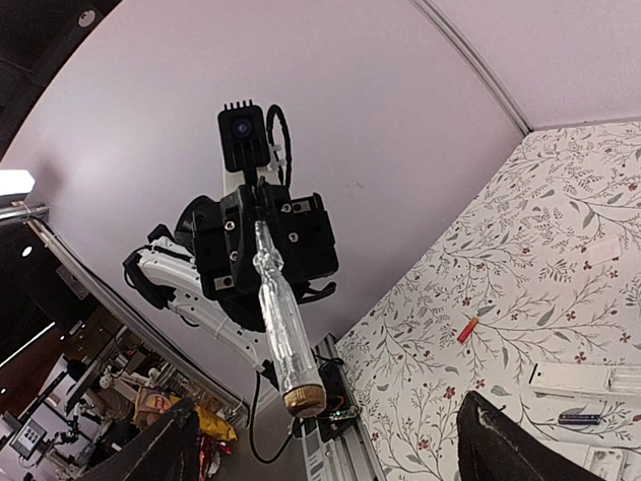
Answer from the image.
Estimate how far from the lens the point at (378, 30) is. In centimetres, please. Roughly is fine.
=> It's 69 centimetres away.
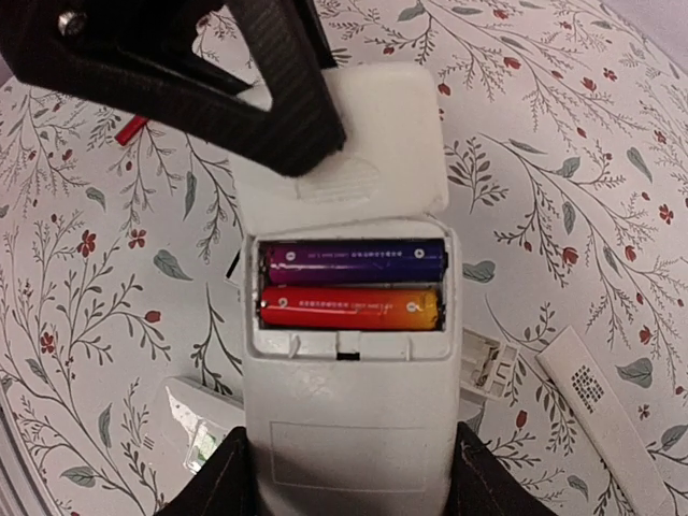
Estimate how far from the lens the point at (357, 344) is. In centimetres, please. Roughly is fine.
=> It's 8 centimetres away.
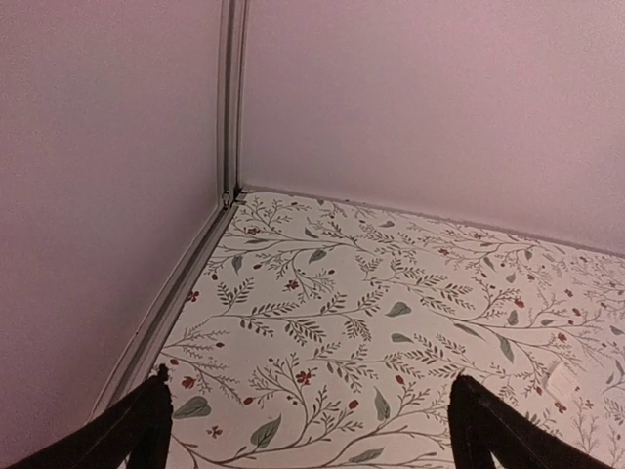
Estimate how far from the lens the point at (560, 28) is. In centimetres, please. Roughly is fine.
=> It's 34 centimetres away.
